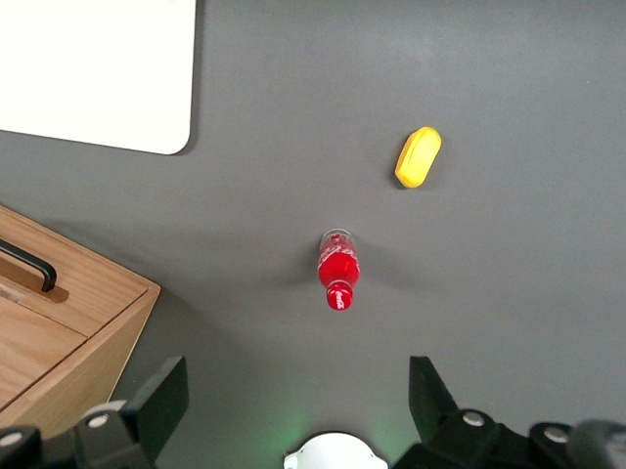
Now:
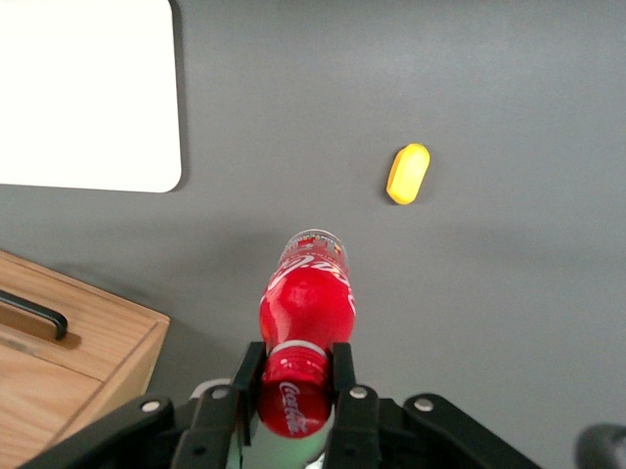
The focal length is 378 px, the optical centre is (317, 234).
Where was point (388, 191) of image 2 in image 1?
[397, 173]
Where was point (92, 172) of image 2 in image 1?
[98, 127]
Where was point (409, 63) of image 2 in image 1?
[429, 47]
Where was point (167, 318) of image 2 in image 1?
[158, 286]
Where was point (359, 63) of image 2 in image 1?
[379, 41]
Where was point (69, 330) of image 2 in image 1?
[58, 284]
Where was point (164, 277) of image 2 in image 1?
[160, 244]
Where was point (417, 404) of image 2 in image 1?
on the gripper
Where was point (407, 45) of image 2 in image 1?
[428, 28]
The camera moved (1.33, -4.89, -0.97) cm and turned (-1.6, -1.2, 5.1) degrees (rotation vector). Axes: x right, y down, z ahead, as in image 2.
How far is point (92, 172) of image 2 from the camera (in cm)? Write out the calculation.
Same point in image 1: (98, 127)
Lens distortion: small
With the camera's turn undone = (98, 127) rotated by (1.6, 1.2, -5.1) degrees = (98, 136)
Disparity in y = 136 - 172 = -36 px
Pixels from centre = 136 - 234 = -98 px
Depth = (focal length × move down - pixels from centre × move ahead) / disparity = (378 × (-4.89) - (-98) × (-0.97)) / (-36) = (-1848.42 - 95.06) / (-36) = -1943.48 / (-36) = 54.0 cm
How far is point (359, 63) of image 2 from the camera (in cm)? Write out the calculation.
Same point in image 1: (379, 41)
Lens distortion: small
With the camera's turn undone = (379, 41) rotated by (1.6, 1.2, -5.1) degrees = (370, 22)
Disparity in y = 22 - 63 = -41 px
Pixels from centre = 22 - 234 = -212 px
Depth = (focal length × move down - pixels from centre × move ahead) / disparity = (378 × (-4.89) - (-212) × (-0.97)) / (-41) = (-1848.42 - 205.64) / (-41) = -2054.06 / (-41) = 50.1 cm
